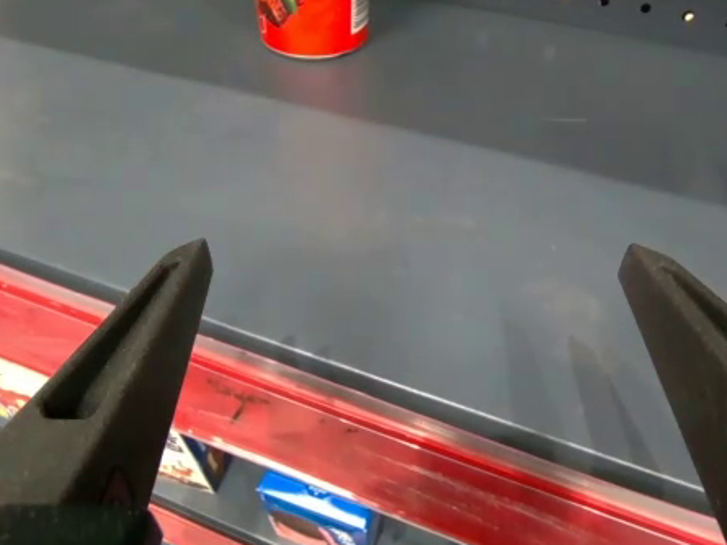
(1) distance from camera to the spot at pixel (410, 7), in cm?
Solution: 40.2 cm.
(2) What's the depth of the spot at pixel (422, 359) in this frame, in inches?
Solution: 7.5 in.
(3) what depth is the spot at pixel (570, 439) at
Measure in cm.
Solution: 17.0 cm.
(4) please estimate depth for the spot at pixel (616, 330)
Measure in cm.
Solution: 19.9 cm.
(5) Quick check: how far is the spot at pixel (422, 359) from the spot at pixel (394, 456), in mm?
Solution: 34 mm.
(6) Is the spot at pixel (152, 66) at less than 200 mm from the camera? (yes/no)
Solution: No.
